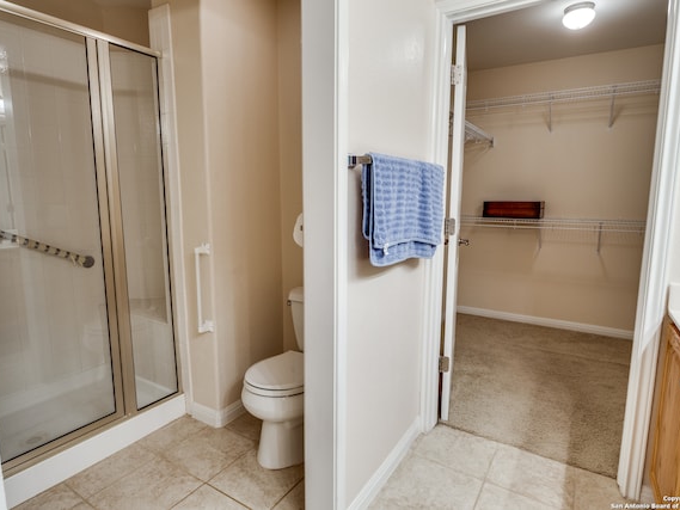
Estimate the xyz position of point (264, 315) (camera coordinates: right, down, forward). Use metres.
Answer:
(-0.46, 0.38, 2.47)

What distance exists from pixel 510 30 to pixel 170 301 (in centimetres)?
303

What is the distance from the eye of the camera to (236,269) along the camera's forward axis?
2239 mm

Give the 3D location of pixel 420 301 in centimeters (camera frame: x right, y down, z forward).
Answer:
(41, 24, 207)

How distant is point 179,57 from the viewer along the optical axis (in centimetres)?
203

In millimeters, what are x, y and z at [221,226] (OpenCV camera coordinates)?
(-630, -152, 2127)

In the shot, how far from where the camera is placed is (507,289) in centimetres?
414

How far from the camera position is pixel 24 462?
1.68 m

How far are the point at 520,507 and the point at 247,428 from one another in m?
1.37

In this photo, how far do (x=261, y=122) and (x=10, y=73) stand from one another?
46.0 inches

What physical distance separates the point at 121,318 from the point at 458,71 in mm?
2128

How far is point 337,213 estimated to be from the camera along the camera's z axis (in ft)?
4.25

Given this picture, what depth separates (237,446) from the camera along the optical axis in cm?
205

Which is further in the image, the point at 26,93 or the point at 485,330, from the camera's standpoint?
the point at 485,330

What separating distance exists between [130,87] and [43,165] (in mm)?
577

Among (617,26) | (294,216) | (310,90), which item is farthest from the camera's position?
(617,26)

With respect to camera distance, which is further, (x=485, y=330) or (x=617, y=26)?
(x=485, y=330)

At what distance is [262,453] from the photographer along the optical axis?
1.90 meters

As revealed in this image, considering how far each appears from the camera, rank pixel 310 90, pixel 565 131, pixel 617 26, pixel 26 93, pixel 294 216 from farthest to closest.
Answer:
pixel 565 131 → pixel 617 26 → pixel 294 216 → pixel 26 93 → pixel 310 90

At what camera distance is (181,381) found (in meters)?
2.32

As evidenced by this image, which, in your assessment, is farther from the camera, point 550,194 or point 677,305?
point 550,194

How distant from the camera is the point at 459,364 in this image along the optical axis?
3.10m

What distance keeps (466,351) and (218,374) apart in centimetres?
208
